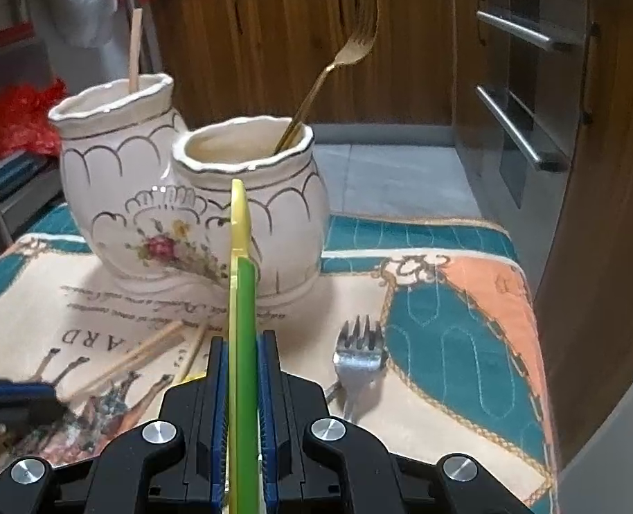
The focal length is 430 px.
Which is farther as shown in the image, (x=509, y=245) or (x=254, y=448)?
(x=509, y=245)

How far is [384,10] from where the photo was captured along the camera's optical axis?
54.08 inches

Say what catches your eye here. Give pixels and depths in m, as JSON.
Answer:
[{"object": "tabletop", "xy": [453, 341], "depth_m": 0.231}, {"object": "holder", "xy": [190, 203], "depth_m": 0.224}, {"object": "steel fork", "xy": [359, 348], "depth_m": 0.218}]

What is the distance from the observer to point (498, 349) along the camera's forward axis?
0.223 meters

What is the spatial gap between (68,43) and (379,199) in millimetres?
1081

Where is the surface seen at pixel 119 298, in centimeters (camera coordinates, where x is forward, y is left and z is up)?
(27.1, 13.5, -3.0)

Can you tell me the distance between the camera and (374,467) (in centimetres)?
7.1

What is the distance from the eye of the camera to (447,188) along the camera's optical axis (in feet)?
4.619

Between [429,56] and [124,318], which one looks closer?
[124,318]

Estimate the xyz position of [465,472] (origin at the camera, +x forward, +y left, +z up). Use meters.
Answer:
(0.069, -0.029, -0.040)

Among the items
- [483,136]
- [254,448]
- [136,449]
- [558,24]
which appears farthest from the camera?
[483,136]

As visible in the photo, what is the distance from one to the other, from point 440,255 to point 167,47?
1667mm

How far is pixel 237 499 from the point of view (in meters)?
0.090

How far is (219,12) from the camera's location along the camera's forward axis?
1.431 metres

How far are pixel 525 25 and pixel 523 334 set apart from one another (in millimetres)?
768

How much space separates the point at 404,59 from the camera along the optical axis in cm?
148.1

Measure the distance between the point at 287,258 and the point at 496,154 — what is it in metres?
0.998

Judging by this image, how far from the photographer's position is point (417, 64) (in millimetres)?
1484
